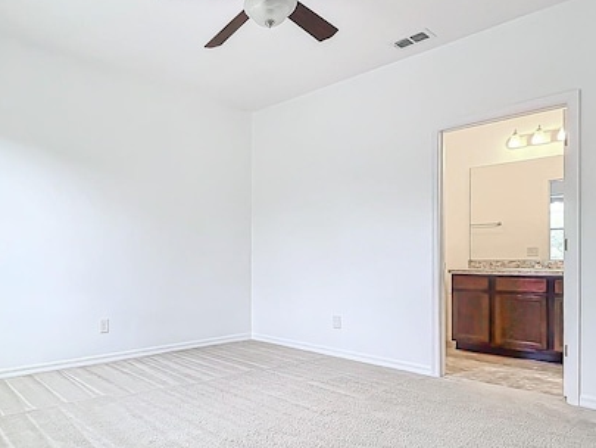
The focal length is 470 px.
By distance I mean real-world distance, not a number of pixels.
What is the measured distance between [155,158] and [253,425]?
10.2ft

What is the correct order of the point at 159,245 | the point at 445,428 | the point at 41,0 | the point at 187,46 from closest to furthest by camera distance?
the point at 445,428, the point at 41,0, the point at 187,46, the point at 159,245

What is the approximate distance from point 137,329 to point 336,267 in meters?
2.05

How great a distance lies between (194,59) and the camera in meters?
4.26

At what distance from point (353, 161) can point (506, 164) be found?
7.03 ft

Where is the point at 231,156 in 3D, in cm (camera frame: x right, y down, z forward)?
(-75, -76, 554)

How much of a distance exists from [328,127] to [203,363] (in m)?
2.60

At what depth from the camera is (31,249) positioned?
402cm

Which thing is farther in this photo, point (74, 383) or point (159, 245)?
point (159, 245)

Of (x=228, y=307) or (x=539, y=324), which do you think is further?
(x=228, y=307)

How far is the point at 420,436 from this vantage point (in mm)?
2400

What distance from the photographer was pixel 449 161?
573 centimetres

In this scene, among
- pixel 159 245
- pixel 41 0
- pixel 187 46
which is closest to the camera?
pixel 41 0

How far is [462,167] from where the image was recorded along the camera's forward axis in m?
5.75

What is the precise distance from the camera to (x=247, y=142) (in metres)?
5.70

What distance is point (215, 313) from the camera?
526 cm

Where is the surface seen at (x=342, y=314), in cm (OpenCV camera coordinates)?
(44, 90, 450)

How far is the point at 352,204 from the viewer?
448 cm

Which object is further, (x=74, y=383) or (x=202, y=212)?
(x=202, y=212)

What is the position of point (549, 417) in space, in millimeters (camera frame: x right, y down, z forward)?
(1530, 1176, 2654)

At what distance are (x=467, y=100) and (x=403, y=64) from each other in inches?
29.6

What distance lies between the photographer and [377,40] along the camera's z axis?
3.76m

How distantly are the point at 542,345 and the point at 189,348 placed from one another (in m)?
3.55
